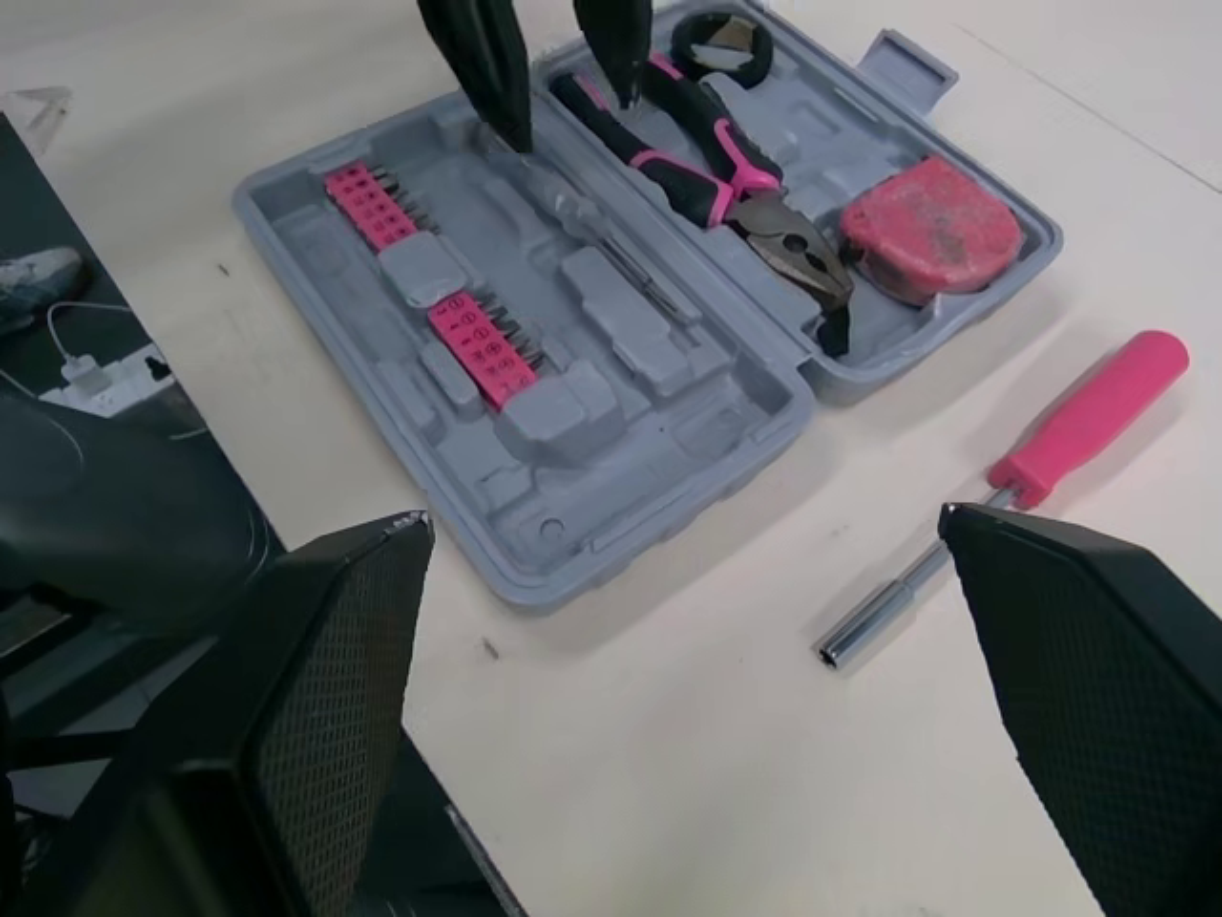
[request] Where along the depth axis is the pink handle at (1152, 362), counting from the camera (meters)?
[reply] About 0.26 meters.
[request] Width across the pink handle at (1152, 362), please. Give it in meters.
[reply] About 0.02 meters.
